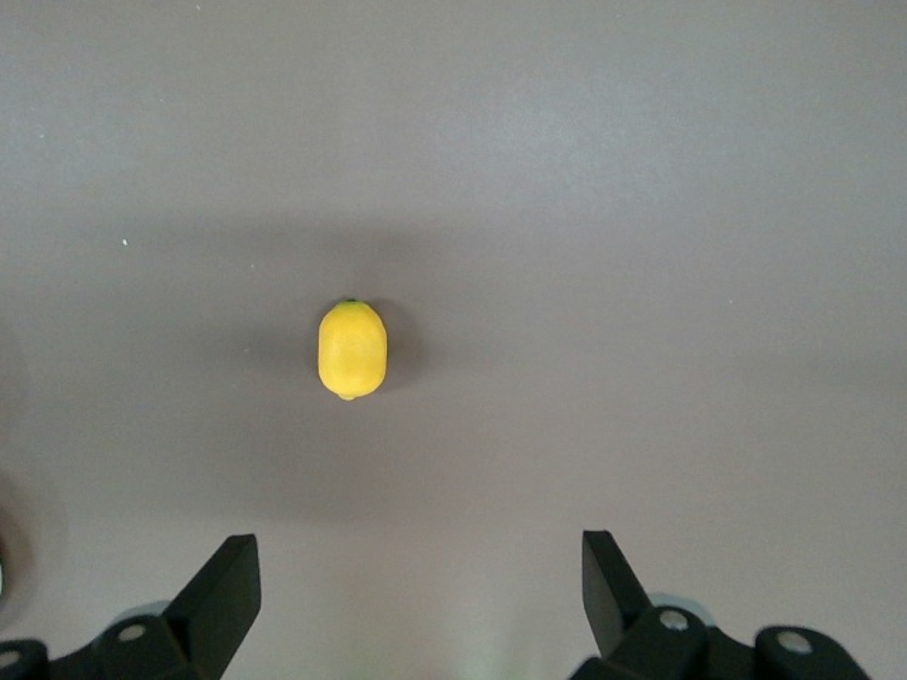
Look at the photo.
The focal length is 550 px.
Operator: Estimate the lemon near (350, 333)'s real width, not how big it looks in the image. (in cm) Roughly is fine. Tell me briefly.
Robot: 6 centimeters wide.
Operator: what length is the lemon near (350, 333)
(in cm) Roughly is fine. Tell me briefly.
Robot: I'd guess 9 centimeters.
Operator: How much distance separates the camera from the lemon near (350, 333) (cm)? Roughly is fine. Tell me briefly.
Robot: Its depth is about 47 centimeters.
